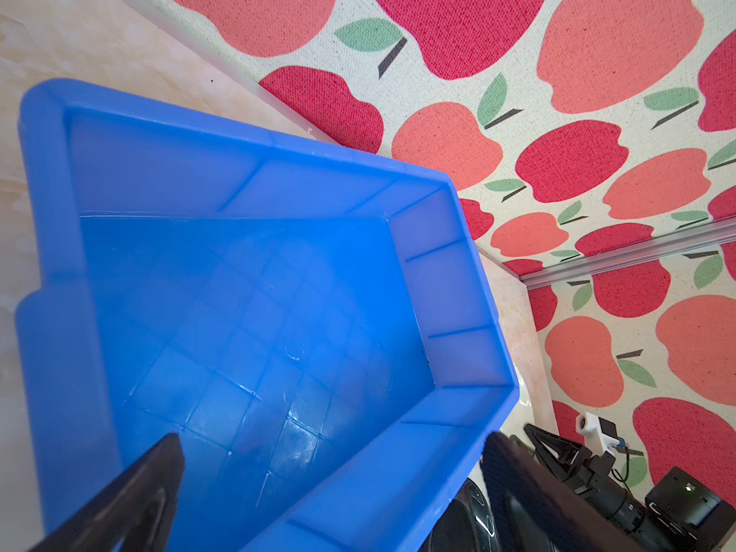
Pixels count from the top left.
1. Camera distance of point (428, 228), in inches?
Looks like 15.2 inches.
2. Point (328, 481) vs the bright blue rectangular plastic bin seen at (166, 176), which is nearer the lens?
the bright blue rectangular plastic bin seen at (166, 176)
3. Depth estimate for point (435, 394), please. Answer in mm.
The depth is 380 millimeters.
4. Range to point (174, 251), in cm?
Looks like 20.2 centimeters.
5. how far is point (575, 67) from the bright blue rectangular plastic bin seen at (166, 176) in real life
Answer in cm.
About 44.4 centimeters, straight-line.
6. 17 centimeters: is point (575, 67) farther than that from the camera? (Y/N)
Y.
